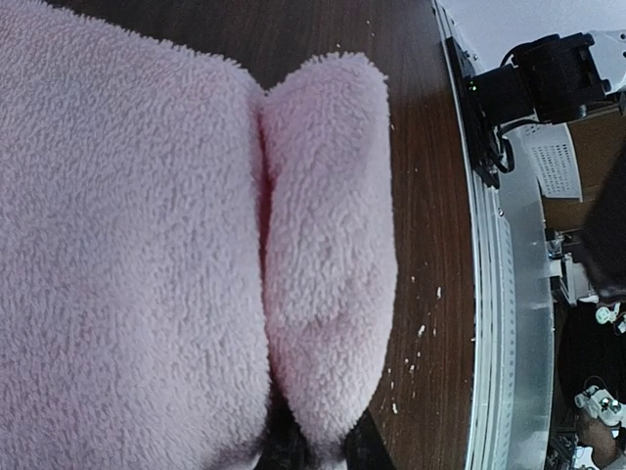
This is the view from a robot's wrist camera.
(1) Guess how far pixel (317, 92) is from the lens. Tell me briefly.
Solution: The image puts pixel (317, 92) at a depth of 3.1 in.
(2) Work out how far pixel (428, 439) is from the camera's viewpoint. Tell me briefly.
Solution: Pixel (428, 439) appears at a camera distance of 6.5 in.
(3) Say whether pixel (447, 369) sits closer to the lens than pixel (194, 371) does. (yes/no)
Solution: no
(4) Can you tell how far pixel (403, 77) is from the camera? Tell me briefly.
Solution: Looking through the camera, pixel (403, 77) is about 8.5 in away.
